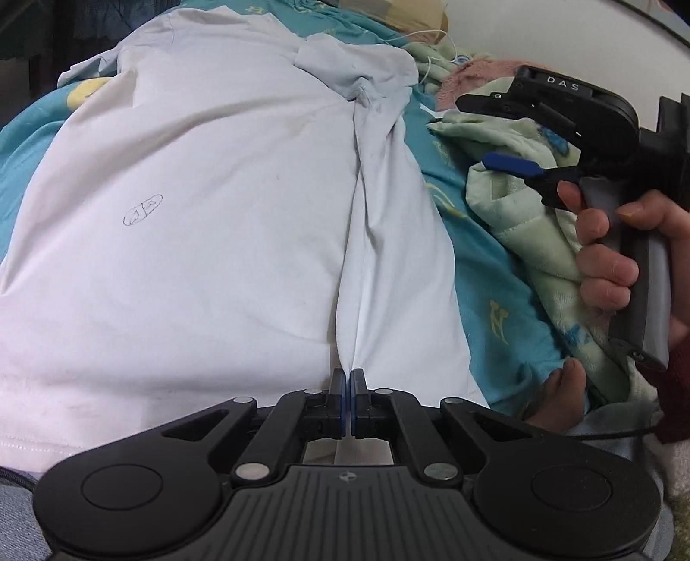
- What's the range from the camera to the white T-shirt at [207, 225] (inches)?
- 7.4 in
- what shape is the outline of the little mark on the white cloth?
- an oval
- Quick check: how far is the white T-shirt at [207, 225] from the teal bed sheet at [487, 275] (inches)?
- 12.6 in
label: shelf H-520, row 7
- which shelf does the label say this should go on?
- shelf H-520
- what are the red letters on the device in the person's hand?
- the letters on it aren't red, they're a pale grey or white.
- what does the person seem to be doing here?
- it looks like they're folding or straightening a white piece of cloth on a bed using hand-held grippers.
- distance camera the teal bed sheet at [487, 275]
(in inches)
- 14.7 in
